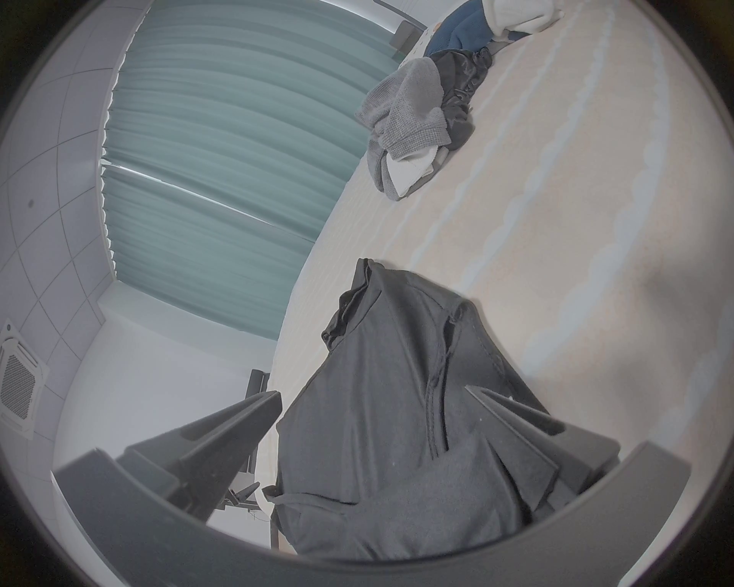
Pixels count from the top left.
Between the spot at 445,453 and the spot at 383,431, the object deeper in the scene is the spot at 383,431.
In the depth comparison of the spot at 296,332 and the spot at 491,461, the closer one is the spot at 491,461.
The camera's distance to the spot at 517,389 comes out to 8.6 centimetres.
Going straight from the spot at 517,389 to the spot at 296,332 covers 72.2 centimetres.
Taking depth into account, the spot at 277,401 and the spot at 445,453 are 10.9 centimetres apart.
